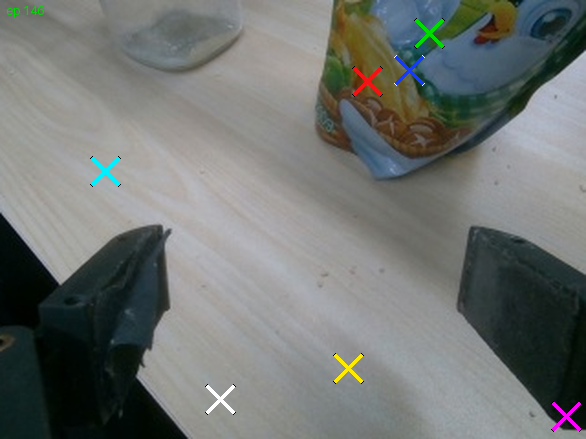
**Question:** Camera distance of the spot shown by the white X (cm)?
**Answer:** 13 centimetres

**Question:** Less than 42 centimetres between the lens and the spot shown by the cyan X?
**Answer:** Yes

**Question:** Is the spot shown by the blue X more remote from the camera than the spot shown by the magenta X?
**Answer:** Yes

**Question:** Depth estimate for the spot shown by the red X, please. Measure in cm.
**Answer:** 16 centimetres

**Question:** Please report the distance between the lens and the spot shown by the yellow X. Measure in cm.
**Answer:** 14 centimetres

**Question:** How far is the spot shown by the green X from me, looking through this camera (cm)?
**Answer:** 14 centimetres

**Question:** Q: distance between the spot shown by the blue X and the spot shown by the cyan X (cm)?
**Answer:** 15 centimetres

